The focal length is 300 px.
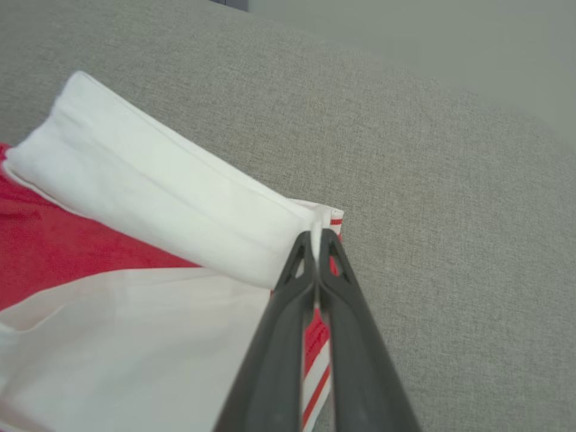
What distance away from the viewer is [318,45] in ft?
0.922

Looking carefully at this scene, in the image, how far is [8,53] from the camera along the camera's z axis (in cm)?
20.6

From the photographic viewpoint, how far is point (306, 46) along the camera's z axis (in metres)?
0.276

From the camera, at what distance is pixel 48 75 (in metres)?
0.204

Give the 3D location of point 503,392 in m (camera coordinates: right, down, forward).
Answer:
(0.143, 0.117, 0.183)

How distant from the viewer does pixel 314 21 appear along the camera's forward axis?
0.533 meters

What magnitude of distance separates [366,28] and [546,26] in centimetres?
28.8

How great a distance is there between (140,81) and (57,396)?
0.196 meters

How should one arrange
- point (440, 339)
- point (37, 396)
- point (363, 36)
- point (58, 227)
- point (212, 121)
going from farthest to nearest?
point (363, 36), point (212, 121), point (440, 339), point (58, 227), point (37, 396)

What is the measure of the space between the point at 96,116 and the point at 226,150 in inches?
3.81

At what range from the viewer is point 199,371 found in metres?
0.151

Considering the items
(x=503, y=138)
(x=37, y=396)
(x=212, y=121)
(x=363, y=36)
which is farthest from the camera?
(x=363, y=36)

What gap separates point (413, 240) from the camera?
0.209 meters

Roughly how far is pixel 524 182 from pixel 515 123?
8.0cm

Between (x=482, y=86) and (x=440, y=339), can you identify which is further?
(x=482, y=86)

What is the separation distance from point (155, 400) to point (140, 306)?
0.149 ft

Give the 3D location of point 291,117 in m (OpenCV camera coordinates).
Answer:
(0.003, -0.076, 0.230)

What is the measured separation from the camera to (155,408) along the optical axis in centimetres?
14.4

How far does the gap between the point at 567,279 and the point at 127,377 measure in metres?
0.322

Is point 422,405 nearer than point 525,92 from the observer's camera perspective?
Yes

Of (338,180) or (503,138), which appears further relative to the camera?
(503,138)

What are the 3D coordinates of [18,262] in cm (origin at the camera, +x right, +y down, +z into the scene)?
(-14.2, 2.5, 15.9)

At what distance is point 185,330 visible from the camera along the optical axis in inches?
6.08
